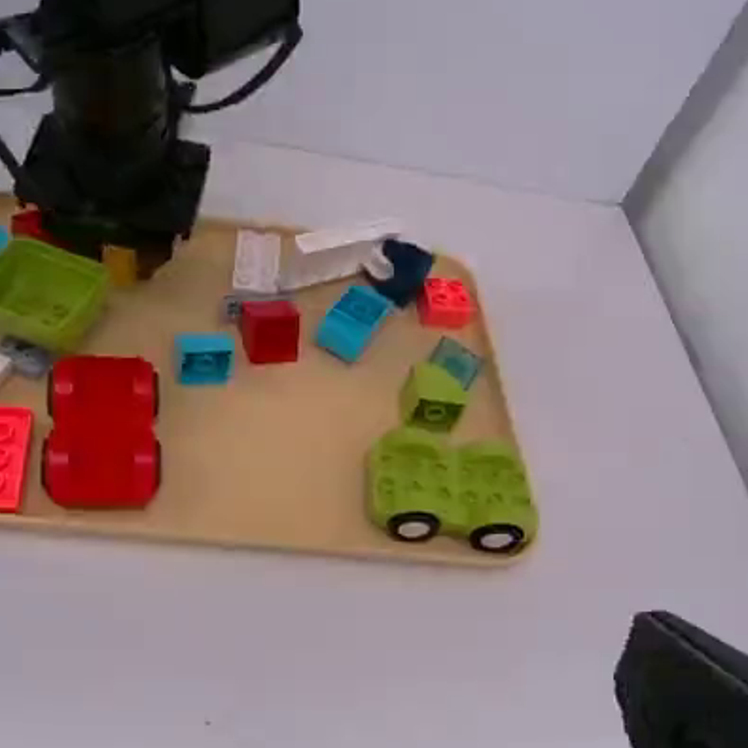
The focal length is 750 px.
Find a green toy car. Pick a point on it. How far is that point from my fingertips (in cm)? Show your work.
Where the fingertips would meet: at (272, 658), depth ≈ 9.5 cm
Green toy car: at (430, 489), depth ≈ 41.3 cm
Ahead = object depth − fingertip depth = 41.3 − 9.5 = 31.8 cm
Right of the fingertips ≈ 9.0 cm
Down from the fingertips ≈ 2.3 cm
Straight-line distance = √(ahead² + right² + down²) = √(31.8² + 9.0² + 2.3²) = 33.1 cm
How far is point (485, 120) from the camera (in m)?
0.641
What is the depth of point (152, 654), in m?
0.355
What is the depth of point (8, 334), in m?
0.443
